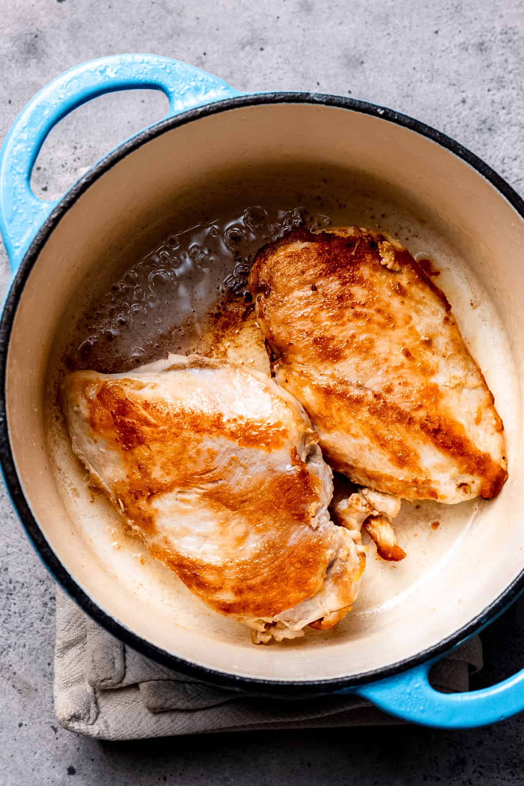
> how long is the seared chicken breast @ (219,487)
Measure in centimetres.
About 17.0 centimetres
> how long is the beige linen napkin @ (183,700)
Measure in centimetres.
About 21.9 centimetres
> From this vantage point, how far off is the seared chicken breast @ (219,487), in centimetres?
About 50.2 centimetres
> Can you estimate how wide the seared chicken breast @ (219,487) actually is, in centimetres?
About 10.2 centimetres
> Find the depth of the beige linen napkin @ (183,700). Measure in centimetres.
About 54.5 centimetres
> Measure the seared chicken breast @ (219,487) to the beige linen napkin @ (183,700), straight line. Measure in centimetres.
About 12.6 centimetres
